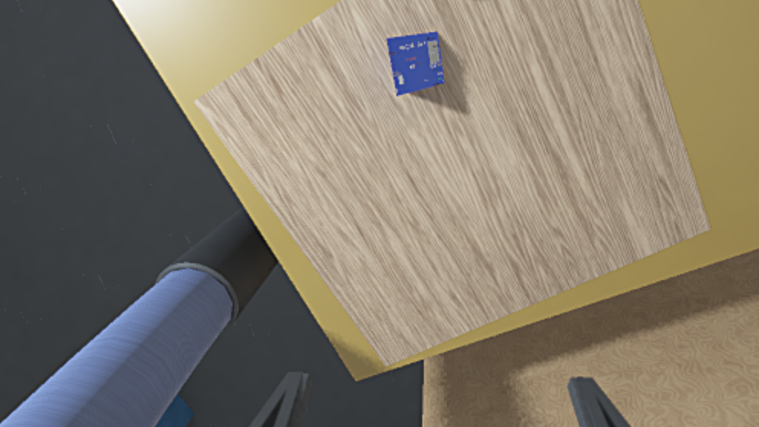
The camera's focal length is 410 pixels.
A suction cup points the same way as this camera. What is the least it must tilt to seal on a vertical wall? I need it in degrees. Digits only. 68
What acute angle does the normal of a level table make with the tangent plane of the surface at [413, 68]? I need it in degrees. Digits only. 37
